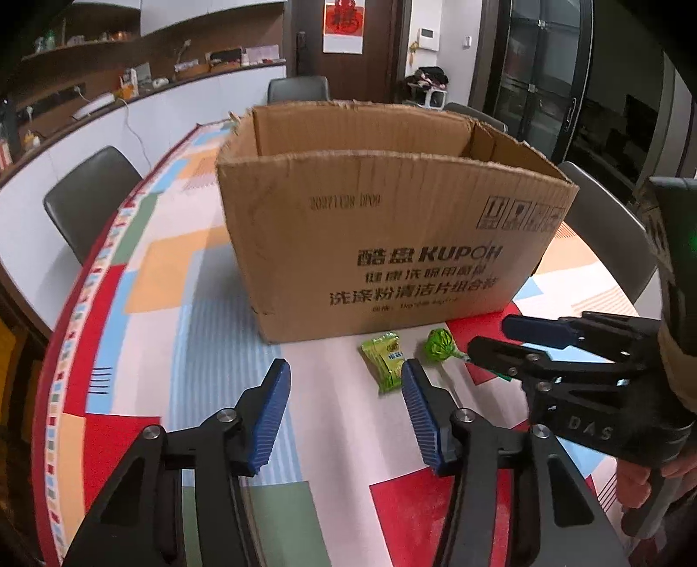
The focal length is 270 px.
[request] Camera-to-spot at (374,205) range?
A: 2.5 cm
B: 5.6 cm
C: 26.8 cm
D: 12.2 cm
[reply] D
[request] Is the spot at (364,241) more in the foreground than the spot at (214,182)?
A: Yes
B: No
[reply] A
[request] Let me know the depth of the spot at (363,504).
A: 3.2 cm
B: 27.3 cm
C: 13.4 cm
D: 6.6 cm
[reply] C
[request] What's the camera's distance to the spot at (231,202)?
A: 10.8 cm
B: 3.0 cm
C: 5.7 cm
[reply] A
[request] Is the spot at (123,216) farther from the camera than the spot at (195,97), or is it the other way around?
A: the spot at (123,216)
B: the spot at (195,97)
[reply] B
[request] What's the 3D distance the spot at (374,205) to the spot at (123,216)?
A: 135.5 cm
B: 79.0 cm
C: 26.8 cm
D: 46.0 cm
[reply] D
[request] What's the straight distance from the spot at (363,504) over to the spot at (231,202)?
A: 18.8 cm
B: 38.2 cm
[reply] A
